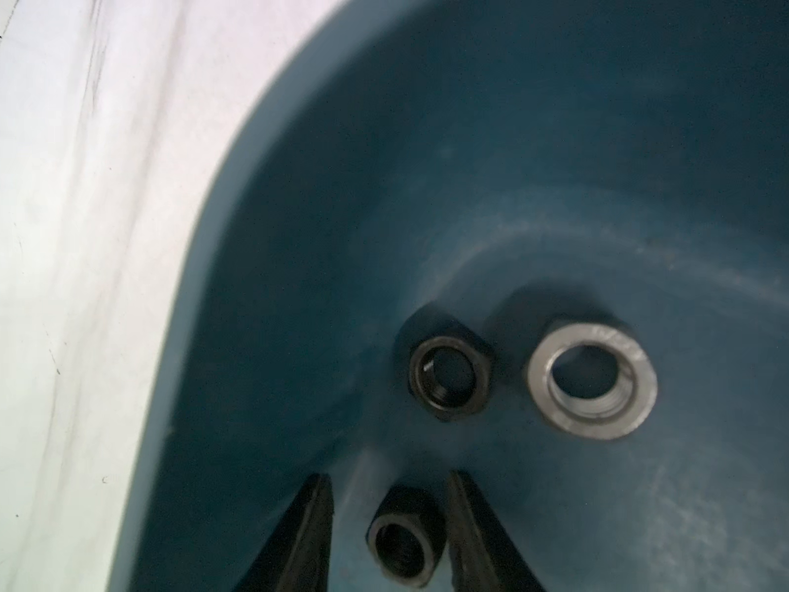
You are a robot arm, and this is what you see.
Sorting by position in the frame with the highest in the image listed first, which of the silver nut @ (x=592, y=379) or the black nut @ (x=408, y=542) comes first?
the silver nut

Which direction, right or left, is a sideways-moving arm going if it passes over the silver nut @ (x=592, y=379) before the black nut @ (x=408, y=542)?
left

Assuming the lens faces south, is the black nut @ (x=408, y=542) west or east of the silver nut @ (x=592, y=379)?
east

